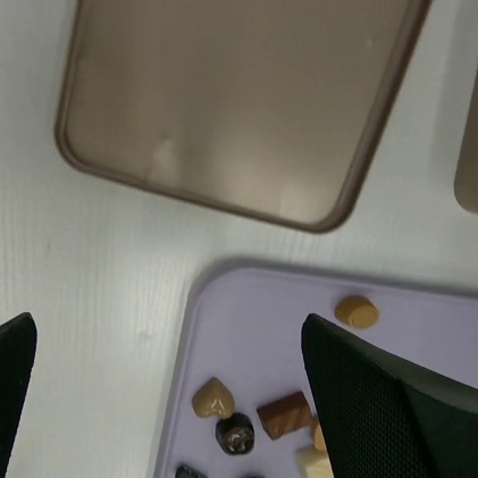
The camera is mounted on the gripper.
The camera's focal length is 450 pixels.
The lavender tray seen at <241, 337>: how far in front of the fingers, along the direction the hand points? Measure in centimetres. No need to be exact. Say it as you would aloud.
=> Eight centimetres
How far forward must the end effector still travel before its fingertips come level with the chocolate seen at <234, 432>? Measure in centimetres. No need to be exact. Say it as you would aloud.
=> Three centimetres
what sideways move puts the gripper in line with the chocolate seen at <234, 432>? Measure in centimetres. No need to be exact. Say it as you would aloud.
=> Right by four centimetres
